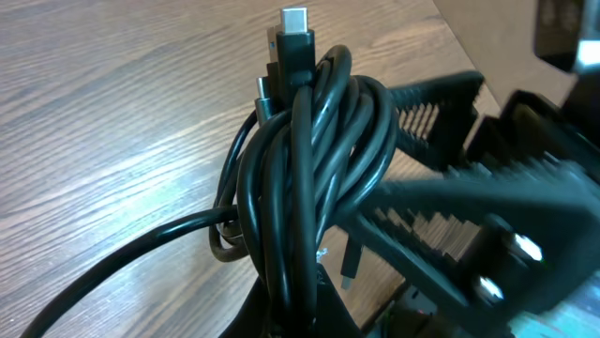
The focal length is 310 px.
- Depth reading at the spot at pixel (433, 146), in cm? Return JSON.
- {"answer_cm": 19.9}
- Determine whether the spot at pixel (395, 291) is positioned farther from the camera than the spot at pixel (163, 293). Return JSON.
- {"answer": true}
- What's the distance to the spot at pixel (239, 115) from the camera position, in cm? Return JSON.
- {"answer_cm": 43.9}
